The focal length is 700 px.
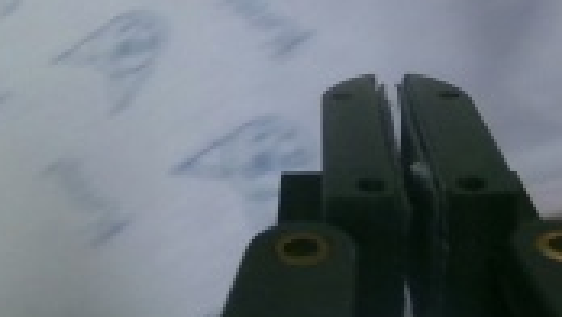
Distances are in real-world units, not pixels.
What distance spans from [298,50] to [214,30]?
24mm

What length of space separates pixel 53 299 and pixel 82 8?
8.2 cm

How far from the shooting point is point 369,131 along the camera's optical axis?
9.1 cm

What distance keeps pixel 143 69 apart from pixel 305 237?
115 mm

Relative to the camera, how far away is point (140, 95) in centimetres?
17.5

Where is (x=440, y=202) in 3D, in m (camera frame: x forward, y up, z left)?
(0.078, -0.005, -0.018)

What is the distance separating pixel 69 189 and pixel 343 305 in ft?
0.393

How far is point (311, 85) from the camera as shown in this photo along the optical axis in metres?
0.162

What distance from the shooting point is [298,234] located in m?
0.074

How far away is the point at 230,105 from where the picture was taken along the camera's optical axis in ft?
0.553

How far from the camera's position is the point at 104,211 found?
16.3 cm

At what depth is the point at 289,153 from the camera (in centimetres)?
15.4

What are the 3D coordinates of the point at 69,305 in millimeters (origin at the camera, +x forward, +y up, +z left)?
(146, -29, 42)

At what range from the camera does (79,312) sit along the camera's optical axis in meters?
0.144

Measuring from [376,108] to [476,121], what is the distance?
0.014 m

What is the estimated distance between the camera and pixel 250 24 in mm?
177

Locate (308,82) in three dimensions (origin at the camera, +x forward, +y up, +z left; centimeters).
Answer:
(16.4, 1.8, -0.7)

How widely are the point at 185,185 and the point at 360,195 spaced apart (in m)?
0.088
